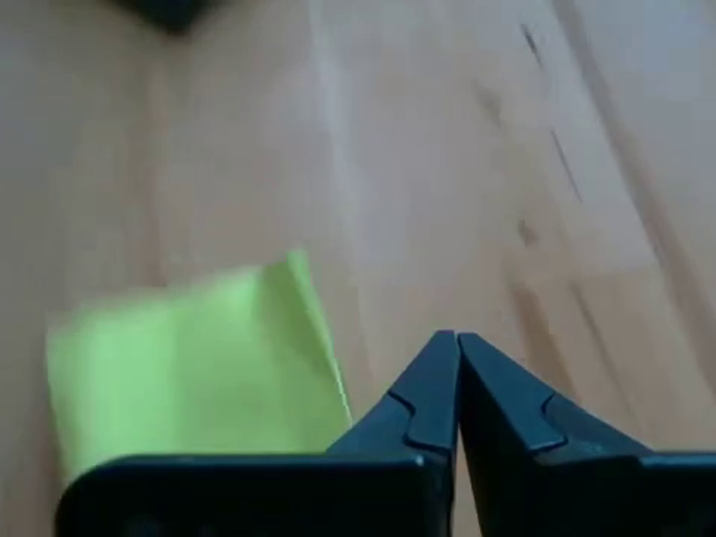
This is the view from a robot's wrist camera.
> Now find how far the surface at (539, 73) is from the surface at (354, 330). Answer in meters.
0.109 meters.
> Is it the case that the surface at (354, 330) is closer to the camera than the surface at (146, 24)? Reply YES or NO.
YES.
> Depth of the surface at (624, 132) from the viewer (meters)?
0.149 meters.
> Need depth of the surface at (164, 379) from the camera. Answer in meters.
0.149 meters.
